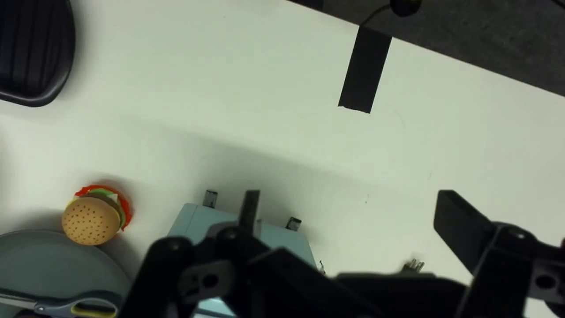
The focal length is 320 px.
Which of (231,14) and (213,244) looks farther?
(231,14)

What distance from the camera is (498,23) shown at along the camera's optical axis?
1261 mm

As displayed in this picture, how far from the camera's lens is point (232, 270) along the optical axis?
0.109 m

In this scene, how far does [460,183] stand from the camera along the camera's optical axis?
0.518 metres

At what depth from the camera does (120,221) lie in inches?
17.17

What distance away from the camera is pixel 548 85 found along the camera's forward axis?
1344 millimetres

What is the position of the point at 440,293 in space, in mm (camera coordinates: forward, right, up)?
(89, 43, -37)

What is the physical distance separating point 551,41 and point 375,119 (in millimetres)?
1311

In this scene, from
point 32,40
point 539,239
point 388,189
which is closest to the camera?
point 32,40

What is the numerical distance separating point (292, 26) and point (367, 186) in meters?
0.258

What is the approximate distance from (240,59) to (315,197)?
230mm

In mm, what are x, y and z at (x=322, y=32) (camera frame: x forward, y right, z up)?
(438, 52, 173)

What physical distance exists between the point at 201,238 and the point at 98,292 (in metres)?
0.247

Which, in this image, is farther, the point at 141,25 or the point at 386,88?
the point at 386,88

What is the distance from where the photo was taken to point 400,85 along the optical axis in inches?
18.41

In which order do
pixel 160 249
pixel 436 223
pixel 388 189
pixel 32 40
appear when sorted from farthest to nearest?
1. pixel 388 189
2. pixel 32 40
3. pixel 436 223
4. pixel 160 249

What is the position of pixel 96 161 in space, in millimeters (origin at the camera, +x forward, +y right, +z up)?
(454, -263, -2)

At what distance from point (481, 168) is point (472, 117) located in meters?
0.086

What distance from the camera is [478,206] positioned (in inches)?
20.98

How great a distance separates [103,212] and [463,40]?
1.366 metres

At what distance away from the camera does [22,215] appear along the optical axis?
0.461 metres

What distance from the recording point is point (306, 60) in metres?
0.446

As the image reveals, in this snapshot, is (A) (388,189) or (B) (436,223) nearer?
(B) (436,223)
